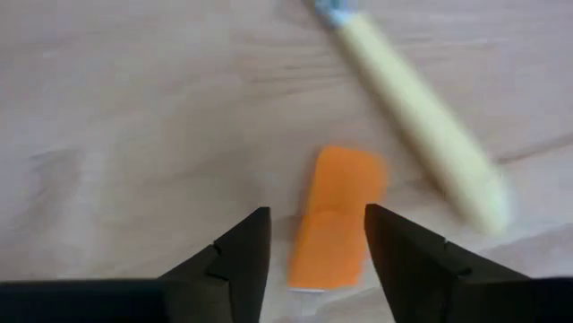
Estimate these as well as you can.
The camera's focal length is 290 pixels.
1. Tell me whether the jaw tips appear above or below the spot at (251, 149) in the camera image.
The jaw tips appear below the spot at (251, 149) in the camera image.
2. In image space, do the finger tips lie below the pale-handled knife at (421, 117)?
Yes.
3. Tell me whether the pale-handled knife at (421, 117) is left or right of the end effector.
For the pale-handled knife at (421, 117), it's right.
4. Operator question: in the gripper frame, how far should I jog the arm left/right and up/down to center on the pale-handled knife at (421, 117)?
Shift 4.0 cm to the right and 3.5 cm up.
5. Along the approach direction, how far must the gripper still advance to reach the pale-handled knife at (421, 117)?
1.2 cm.
